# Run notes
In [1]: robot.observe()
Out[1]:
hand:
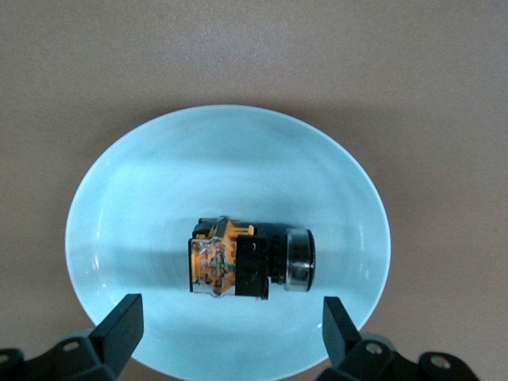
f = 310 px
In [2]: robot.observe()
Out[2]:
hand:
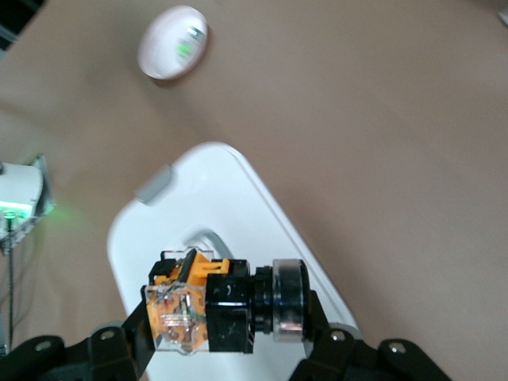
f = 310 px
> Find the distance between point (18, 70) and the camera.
1046 mm
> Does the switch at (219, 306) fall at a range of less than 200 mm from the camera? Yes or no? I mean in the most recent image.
yes
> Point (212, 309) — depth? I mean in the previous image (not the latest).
208 mm
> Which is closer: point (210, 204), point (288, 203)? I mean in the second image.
point (210, 204)
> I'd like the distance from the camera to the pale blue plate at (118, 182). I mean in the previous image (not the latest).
170 mm
